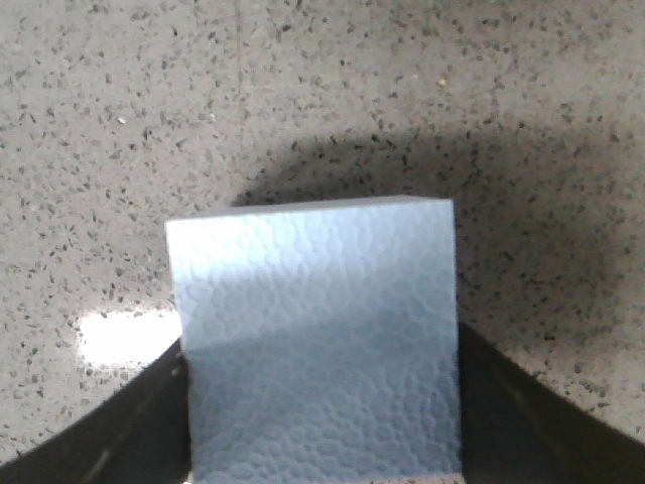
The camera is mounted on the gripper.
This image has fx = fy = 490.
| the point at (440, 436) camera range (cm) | 10.5 |
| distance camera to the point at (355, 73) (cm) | 16.0 |
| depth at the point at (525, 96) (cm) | 15.9 |
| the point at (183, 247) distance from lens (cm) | 10.3 |
